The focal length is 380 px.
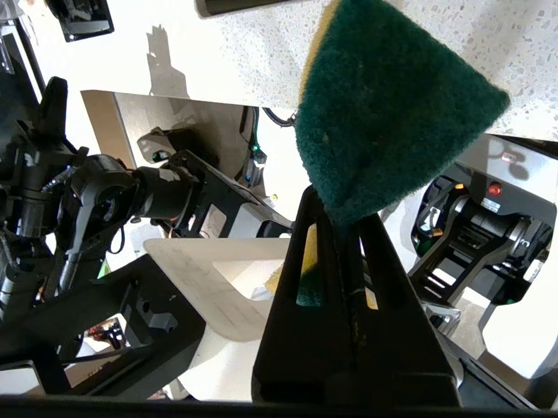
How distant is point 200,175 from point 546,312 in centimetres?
85.3

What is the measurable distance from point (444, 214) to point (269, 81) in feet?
2.575

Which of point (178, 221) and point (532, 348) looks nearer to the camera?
point (178, 221)

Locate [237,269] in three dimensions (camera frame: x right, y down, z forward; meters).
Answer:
(-0.042, 0.061, 0.376)

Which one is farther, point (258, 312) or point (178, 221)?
point (178, 221)

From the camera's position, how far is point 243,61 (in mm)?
403

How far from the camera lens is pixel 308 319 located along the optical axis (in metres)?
0.084

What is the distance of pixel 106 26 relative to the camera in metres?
0.616

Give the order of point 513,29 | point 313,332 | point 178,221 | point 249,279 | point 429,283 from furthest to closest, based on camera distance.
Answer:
point 429,283
point 178,221
point 249,279
point 513,29
point 313,332

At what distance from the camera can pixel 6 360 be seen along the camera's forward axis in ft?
0.854

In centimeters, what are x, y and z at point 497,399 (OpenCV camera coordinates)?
(20.9, 18.2, 34.2)

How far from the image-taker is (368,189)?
0.105 m

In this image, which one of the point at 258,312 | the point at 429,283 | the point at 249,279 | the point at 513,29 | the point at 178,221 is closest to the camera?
the point at 513,29

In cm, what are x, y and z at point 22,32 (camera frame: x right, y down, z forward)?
(-75.5, -52.2, 113.1)

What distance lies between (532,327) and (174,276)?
3.135 feet

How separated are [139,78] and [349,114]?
23.28 inches

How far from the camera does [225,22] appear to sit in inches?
15.72

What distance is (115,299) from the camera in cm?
29.9

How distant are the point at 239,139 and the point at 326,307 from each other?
200.7 cm

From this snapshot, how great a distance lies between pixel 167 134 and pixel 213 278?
209.7 centimetres

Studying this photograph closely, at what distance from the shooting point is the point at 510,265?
3.241ft

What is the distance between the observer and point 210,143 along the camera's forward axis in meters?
2.243

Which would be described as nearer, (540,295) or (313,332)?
(313,332)
